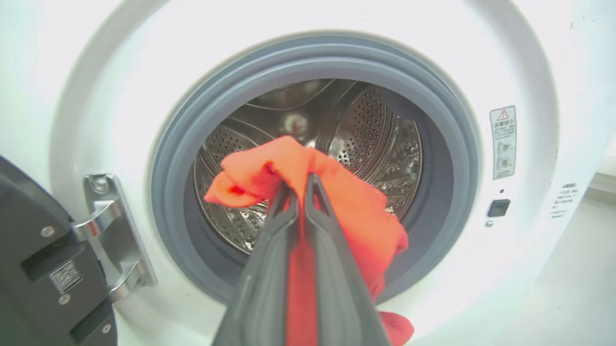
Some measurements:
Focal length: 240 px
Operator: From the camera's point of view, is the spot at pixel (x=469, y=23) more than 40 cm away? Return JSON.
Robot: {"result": false}
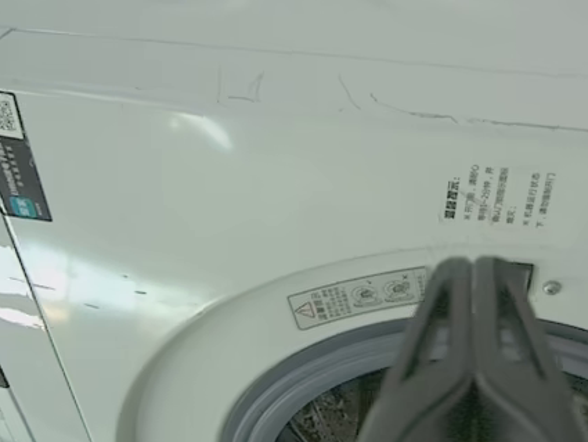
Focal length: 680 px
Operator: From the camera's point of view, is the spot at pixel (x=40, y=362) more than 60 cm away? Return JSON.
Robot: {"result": false}
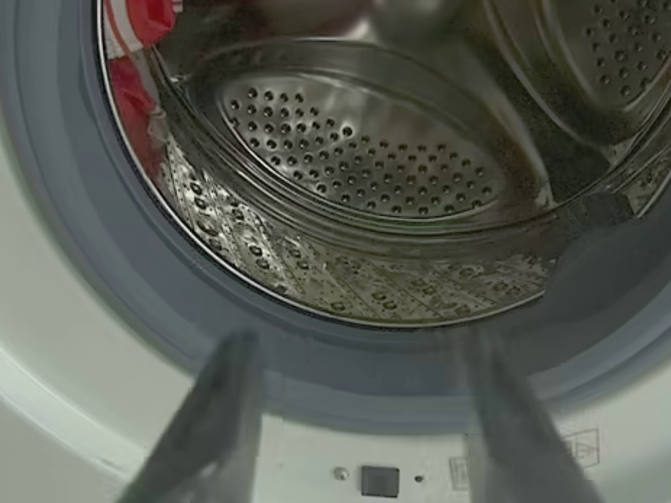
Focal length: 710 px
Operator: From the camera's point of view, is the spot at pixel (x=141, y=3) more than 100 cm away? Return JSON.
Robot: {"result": false}
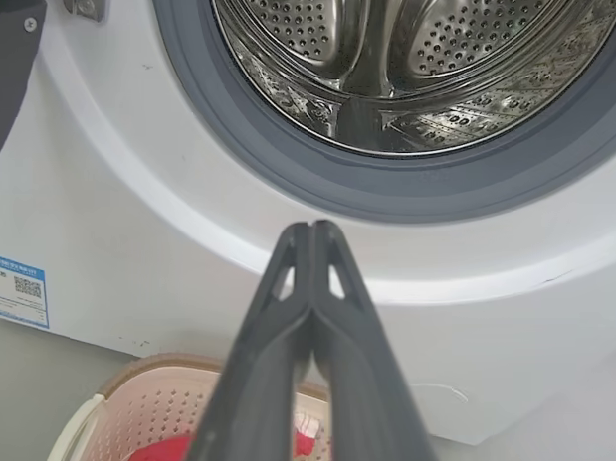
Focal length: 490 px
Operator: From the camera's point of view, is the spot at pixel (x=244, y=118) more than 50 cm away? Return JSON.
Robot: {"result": false}
